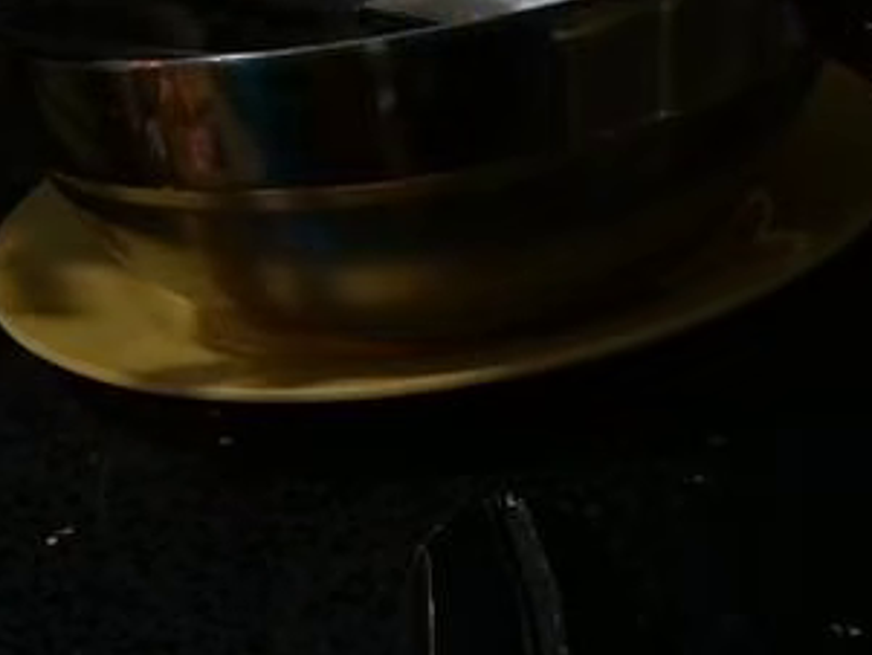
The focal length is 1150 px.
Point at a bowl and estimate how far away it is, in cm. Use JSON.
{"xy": [441, 105], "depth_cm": 17.6}
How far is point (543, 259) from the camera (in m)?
0.20
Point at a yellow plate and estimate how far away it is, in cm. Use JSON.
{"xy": [62, 297], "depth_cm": 24.8}
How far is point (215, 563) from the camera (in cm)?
18.2
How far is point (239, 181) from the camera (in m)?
0.19
